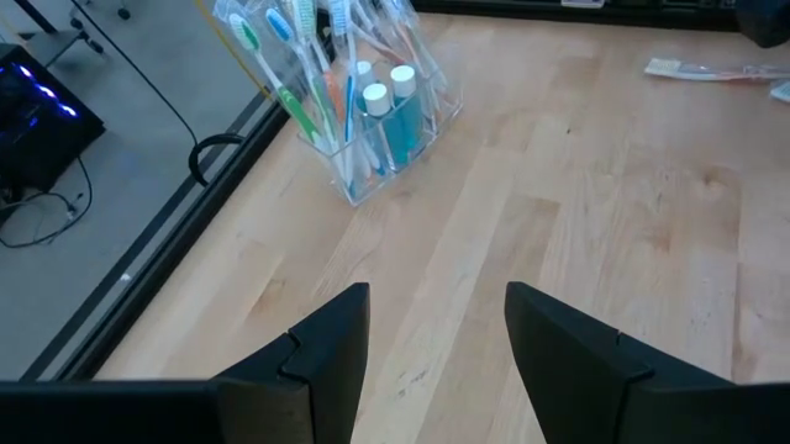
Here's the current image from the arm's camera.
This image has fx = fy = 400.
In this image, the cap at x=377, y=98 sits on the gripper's left.
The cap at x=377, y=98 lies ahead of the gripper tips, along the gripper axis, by 28 cm.
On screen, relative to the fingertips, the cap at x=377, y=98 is higher.
